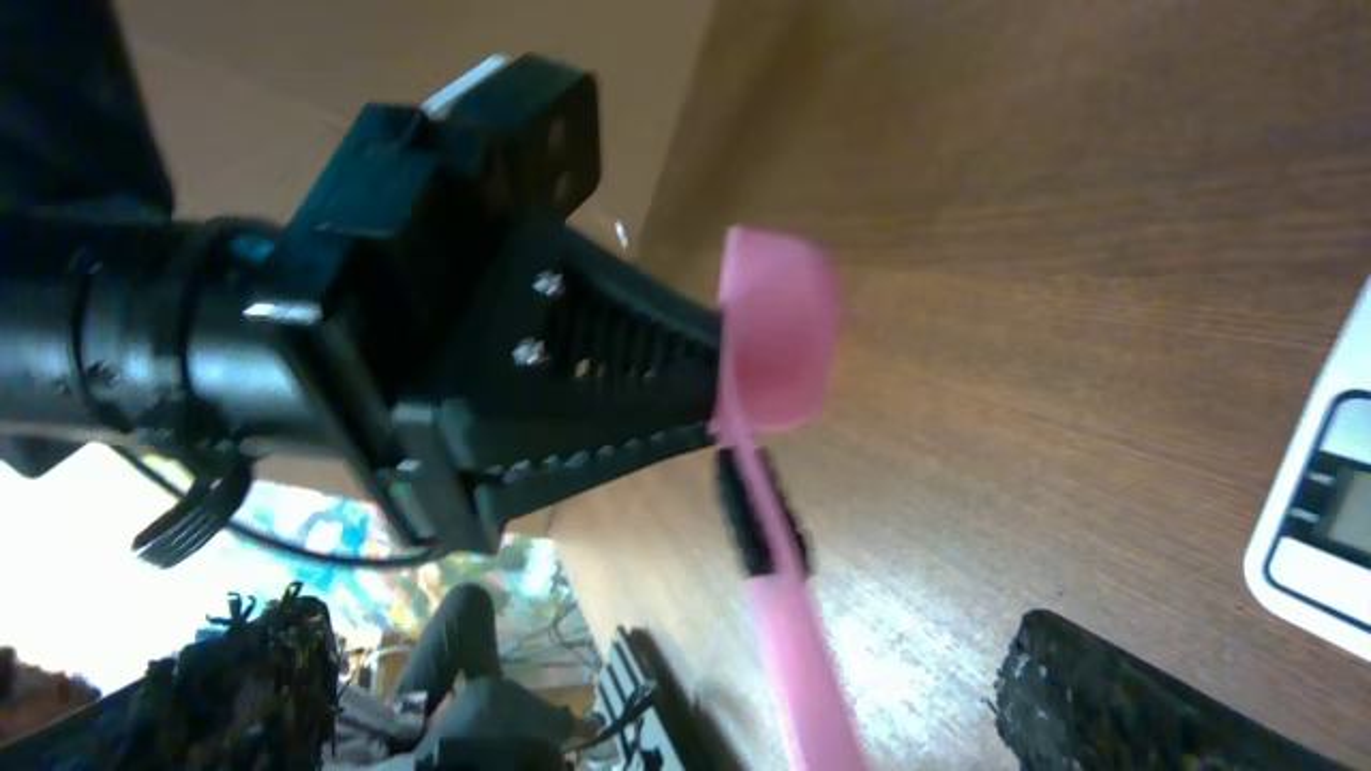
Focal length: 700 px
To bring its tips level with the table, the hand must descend 198 mm.
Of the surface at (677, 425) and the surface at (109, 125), the surface at (677, 425) is lower.
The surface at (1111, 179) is 0 mm above the table.
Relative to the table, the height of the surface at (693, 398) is 181 mm.
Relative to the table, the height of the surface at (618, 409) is 197 mm.
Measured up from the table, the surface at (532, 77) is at 227 mm.
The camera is 244 mm above the table.
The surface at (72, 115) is 313 mm above the table.
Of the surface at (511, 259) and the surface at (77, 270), the surface at (77, 270) is higher.
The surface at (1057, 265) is 0 mm above the table.
